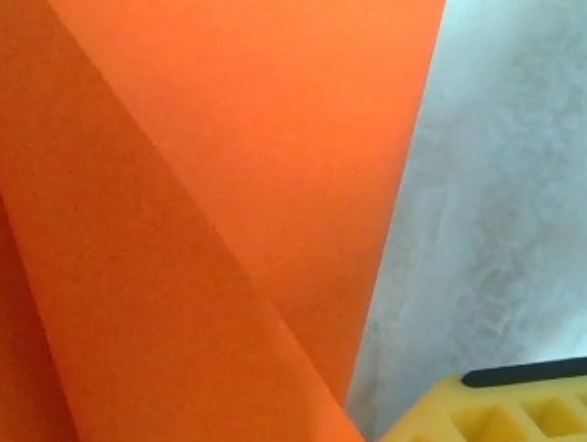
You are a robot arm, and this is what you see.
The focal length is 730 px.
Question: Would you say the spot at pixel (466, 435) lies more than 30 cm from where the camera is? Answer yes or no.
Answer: no

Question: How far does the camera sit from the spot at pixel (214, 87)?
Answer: 9.1 cm

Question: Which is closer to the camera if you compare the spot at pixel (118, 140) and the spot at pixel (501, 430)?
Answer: the spot at pixel (118, 140)

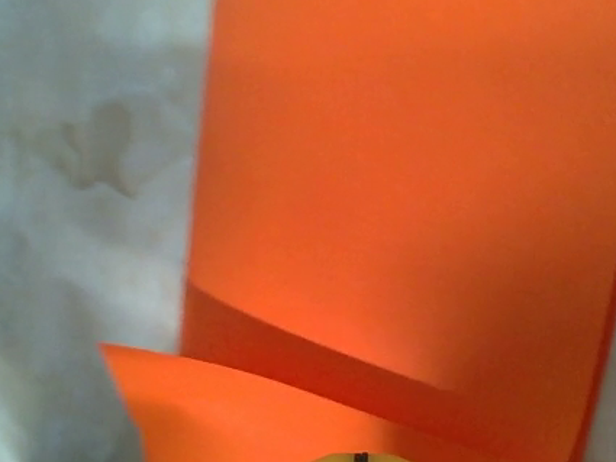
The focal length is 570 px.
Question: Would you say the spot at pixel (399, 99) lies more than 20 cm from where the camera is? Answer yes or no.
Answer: no

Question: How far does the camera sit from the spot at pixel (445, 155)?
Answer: 10.1 cm

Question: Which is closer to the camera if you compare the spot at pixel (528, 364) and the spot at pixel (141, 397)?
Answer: the spot at pixel (528, 364)

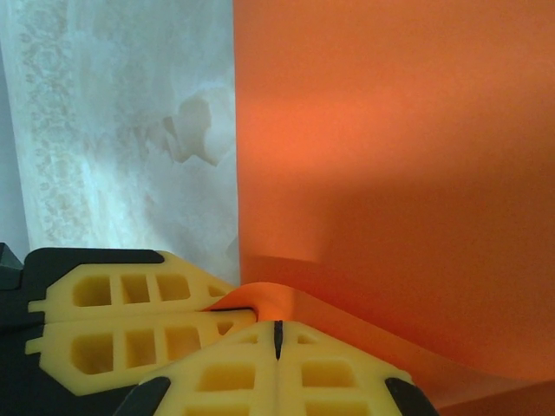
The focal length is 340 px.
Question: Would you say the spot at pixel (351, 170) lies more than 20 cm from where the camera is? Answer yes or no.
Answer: no

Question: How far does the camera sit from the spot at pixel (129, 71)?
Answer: 17.9 cm

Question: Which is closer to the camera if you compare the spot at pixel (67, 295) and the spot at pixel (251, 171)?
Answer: the spot at pixel (67, 295)

